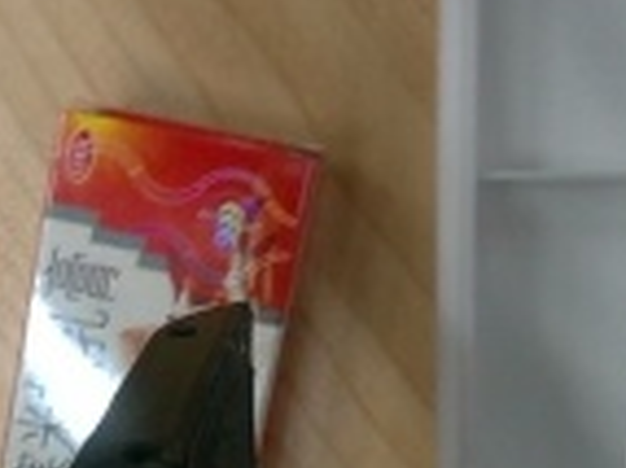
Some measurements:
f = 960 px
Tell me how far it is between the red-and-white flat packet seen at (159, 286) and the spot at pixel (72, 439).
The vector from the red-and-white flat packet seen at (159, 286) to the spot at pixel (72, 439) has a length of 2.8 centimetres.
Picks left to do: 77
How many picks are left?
77 picks
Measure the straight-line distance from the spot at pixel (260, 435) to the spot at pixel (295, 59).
A straight line from the spot at pixel (260, 435) to the spot at pixel (295, 59) would be 6.6 centimetres long.
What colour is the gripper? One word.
Black
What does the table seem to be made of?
It seems to be made of light brown wood.
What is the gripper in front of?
The gripper is in front of a red and white box with printing on it.
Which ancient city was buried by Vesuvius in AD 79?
Pompeii was buried when Vesuvius erupted in AD 79.
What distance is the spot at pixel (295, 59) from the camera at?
The image puts the spot at pixel (295, 59) at a depth of 17.1 centimetres.
